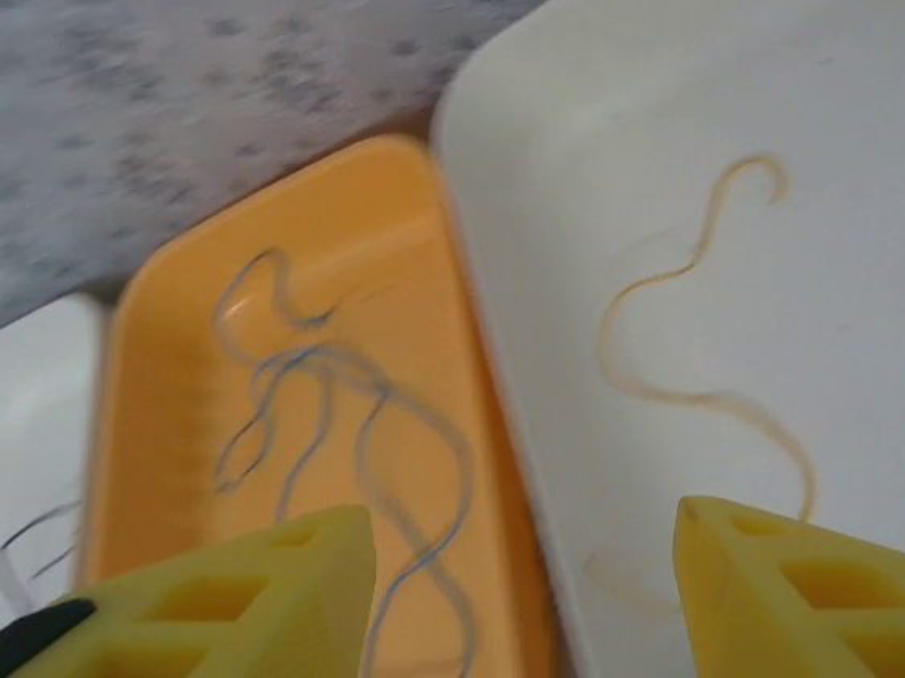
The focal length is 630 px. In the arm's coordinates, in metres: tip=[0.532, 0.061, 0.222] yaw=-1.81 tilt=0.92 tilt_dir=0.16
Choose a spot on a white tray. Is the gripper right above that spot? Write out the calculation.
White tray: at (847, 42)
Going straight down, the gripper lands at: (747, 535)
Offset right in the picture: about 0.080 m
Offset up in the picture: about 0.221 m
Picture right, in the arm's axes = (cos(yaw), sin(yaw)) = (cos(-1.81), sin(-1.81)) = (-0.237, -0.972)
Picture up, in the arm's axes = (-sin(yaw), cos(yaw)) = (0.972, -0.237)
Move = offset right * picture right + offset up * picture up = 0.080 * (-0.237, -0.972) + 0.221 * (0.972, -0.237) = (0.196, -0.130) m
New position = tip + move = (0.532, 0.061) + (0.196, -0.130) = (0.728, -0.069) m
Distance to move = sqrt(0.196^2 + (-0.130)^2) = 0.235 m
Lined up (within 0.02 m)? 0.235 >= 0.02, so no
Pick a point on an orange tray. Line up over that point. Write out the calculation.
Orange tray: at (359, 220)
Going straight down, the gripper lands at: (747, 535)
Offset right in the picture: about -0.193 m
Offset up in the picture: about 0.181 m
Picture right, in the arm's axes = (cos(yaw), sin(yaw)) = (cos(-1.81), sin(-1.81)) = (-0.237, -0.972)
Picture up, in the arm's axes = (-sin(yaw), cos(yaw)) = (0.972, -0.237)
Move = offset right * picture right + offset up * picture up = -0.193 * (-0.237, -0.972) + 0.181 * (0.972, -0.237) = (0.222, 0.145) m
New position = tip + move = (0.532, 0.061) + (0.222, 0.145) = (0.754, 0.206) m
Distance to move = sqrt(0.222^2 + 0.145^2) = 0.265 m
Already lined up (within 0.02 m)? 0.265 >= 0.02, so no
